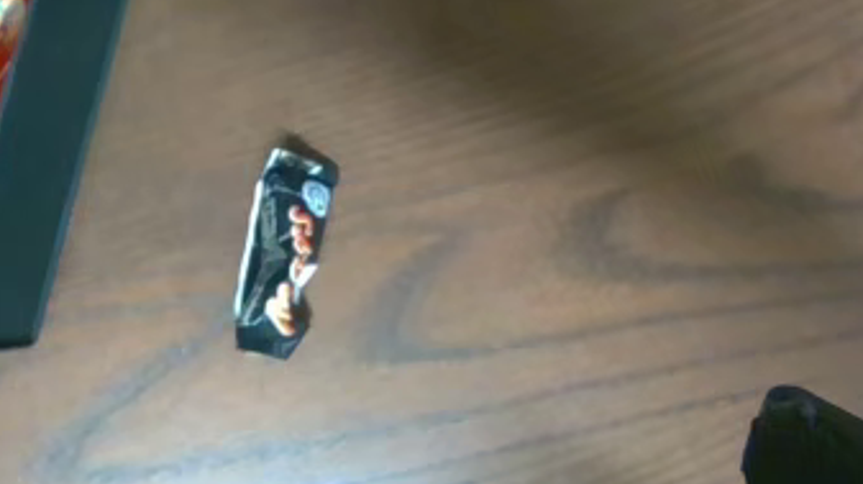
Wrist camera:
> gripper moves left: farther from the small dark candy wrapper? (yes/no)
no
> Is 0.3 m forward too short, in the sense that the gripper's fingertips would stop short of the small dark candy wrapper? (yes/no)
no
